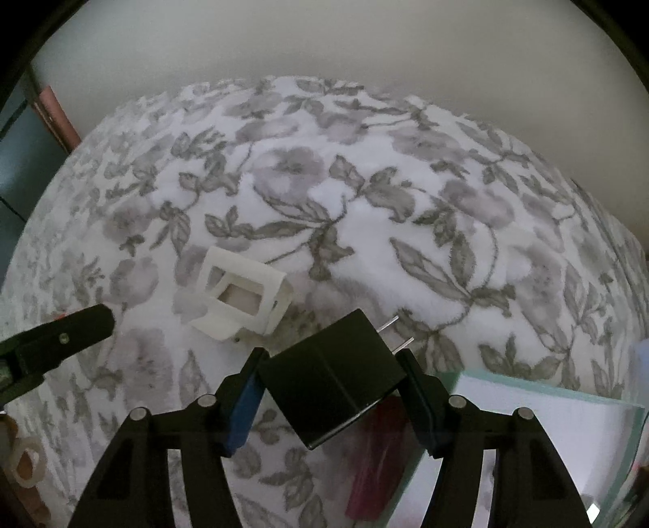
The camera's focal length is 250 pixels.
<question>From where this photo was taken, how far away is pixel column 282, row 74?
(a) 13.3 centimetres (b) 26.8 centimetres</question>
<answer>b</answer>
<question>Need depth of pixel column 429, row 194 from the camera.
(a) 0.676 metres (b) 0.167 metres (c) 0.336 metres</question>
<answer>b</answer>
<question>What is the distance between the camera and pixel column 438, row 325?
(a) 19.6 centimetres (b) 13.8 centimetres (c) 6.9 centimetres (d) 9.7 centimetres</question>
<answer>b</answer>
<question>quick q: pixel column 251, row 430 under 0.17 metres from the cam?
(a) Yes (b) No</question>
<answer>a</answer>
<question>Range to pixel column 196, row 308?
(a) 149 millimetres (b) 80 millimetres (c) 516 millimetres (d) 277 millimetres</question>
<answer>a</answer>
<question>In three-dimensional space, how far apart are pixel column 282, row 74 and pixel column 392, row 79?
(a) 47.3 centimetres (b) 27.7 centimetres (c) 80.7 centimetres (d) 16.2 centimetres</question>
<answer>d</answer>
